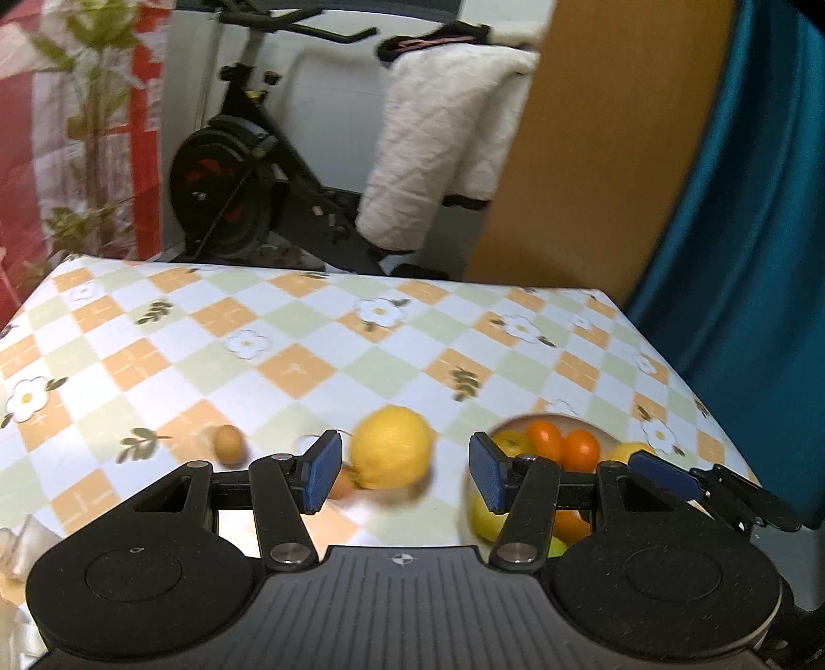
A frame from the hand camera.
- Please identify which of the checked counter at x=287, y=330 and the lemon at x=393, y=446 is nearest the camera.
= lemon
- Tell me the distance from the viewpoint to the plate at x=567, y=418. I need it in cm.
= 32.2
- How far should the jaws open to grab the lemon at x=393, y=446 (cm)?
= 5.7
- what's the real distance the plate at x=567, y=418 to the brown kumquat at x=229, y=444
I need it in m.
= 0.280
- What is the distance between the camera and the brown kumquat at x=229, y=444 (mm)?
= 242
